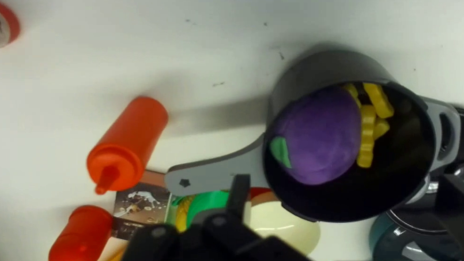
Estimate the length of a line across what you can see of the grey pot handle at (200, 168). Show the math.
Real span ≈ 6.7 cm
Opposite edges: (167, 172), (262, 161)
Span in the image = √((262 − 167)² + (172 − 161)²) = 96 px
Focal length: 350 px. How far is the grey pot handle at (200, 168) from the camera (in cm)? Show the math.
Distance from the camera = focal length × real span ÷ span in the image = 350 × 6.7 ÷ 96 = 24.4 cm
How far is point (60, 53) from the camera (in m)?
0.273
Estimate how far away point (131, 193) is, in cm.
31.4
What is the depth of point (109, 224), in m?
0.341
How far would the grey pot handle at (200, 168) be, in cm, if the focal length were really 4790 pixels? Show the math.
Distance from the camera = focal length × real span ÷ span in the image = 4790 × 6.7 ÷ 96 = 334.3 cm
